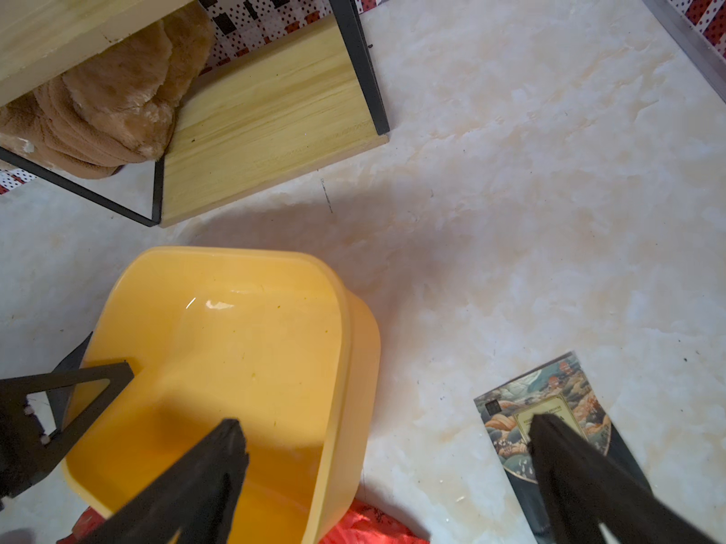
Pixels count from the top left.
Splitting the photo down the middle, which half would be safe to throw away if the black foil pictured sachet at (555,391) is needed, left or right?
left
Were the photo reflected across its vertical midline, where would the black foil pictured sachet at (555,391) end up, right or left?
left
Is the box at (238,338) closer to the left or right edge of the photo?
left
